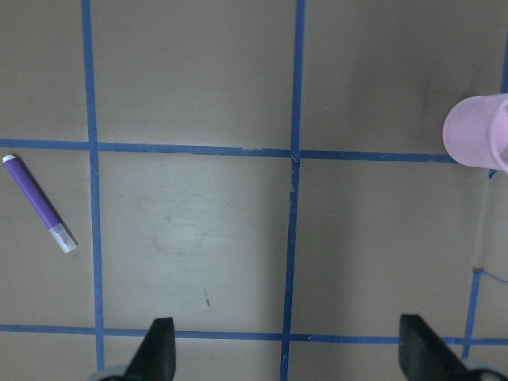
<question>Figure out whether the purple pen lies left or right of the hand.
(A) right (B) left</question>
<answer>B</answer>
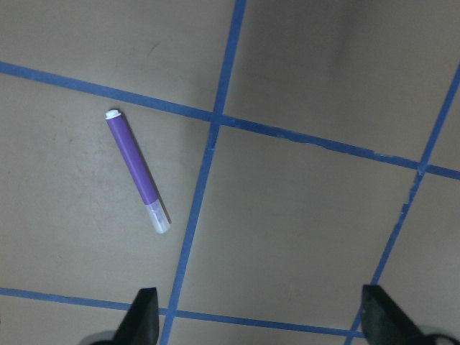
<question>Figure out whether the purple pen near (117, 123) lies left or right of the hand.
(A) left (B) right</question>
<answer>A</answer>
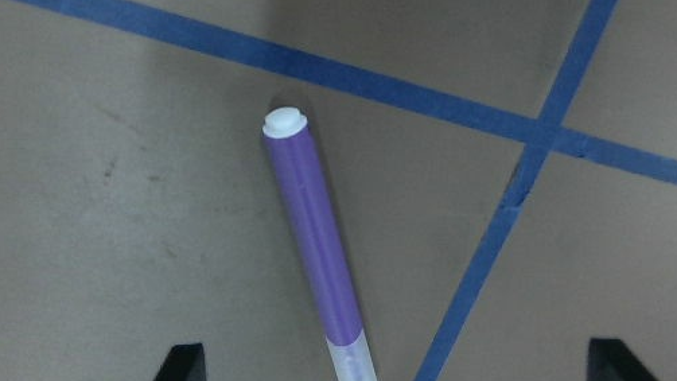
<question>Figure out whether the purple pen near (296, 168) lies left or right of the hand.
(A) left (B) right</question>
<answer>A</answer>
